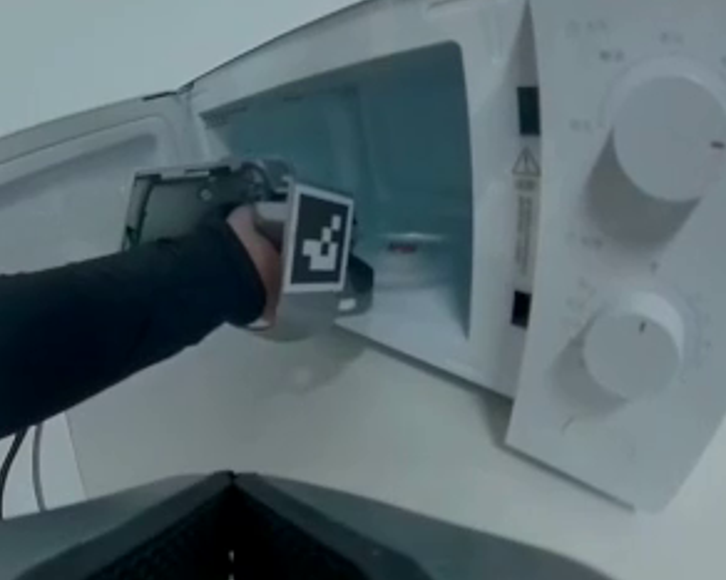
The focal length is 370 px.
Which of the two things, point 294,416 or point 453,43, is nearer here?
point 453,43

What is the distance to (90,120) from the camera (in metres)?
0.25

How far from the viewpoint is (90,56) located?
0.40 m

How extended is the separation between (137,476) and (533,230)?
0.30m

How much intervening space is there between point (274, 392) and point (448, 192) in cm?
33.9

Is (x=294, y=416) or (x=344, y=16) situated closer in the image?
(x=344, y=16)

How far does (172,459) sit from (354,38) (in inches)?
12.06

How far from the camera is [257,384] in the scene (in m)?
0.30

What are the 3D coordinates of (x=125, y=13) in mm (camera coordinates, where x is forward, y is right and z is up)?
(423, -337, 443)

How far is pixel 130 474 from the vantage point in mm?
228

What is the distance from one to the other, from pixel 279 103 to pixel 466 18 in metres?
0.31

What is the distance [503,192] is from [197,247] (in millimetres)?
155

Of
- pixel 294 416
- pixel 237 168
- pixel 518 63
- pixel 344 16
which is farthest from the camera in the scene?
pixel 294 416

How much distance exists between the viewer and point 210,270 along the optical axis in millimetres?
176

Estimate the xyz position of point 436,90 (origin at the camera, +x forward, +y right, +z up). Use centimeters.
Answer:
(44.0, 9.8, 23.6)

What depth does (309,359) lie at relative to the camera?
0.32 m

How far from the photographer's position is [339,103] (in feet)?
1.58

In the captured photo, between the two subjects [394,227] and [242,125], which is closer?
[242,125]

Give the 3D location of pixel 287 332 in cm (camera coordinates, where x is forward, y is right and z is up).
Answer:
(19.8, -4.0, -2.3)

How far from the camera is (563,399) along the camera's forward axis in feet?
0.57

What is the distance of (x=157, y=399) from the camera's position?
0.29m

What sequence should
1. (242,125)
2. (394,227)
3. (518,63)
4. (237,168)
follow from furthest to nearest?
1. (394,227)
2. (242,125)
3. (237,168)
4. (518,63)

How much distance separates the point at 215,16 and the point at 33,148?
1.567 ft
